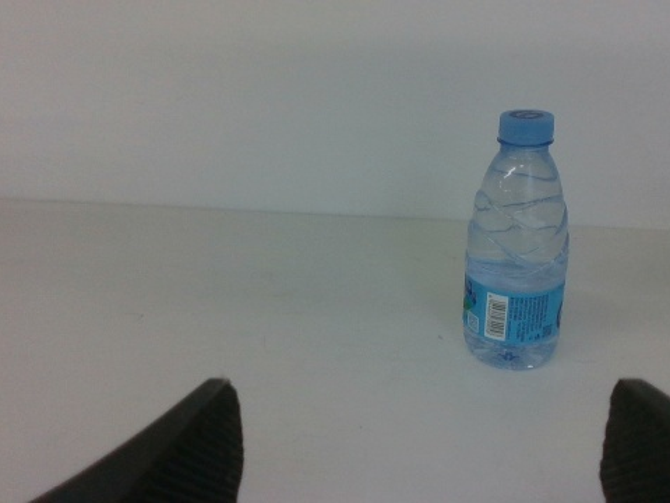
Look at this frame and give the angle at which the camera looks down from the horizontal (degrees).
24
